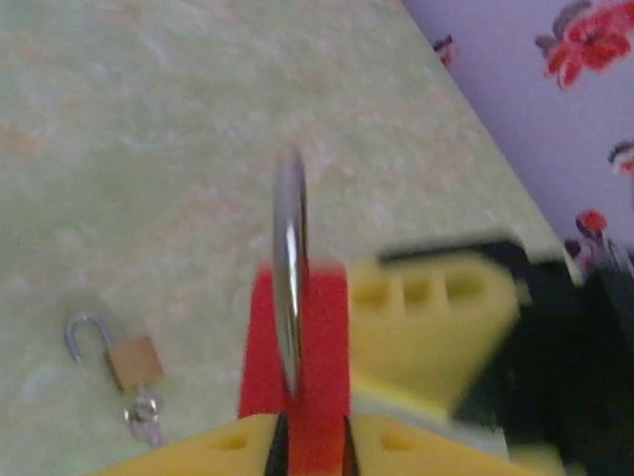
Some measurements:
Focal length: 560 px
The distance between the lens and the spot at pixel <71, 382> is 281 mm.
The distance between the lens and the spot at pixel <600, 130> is 639 mm.
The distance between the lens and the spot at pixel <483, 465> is 72 mm.
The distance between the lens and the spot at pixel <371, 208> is 482 mm.
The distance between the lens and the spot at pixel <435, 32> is 758 mm.
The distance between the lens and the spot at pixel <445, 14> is 741 mm.
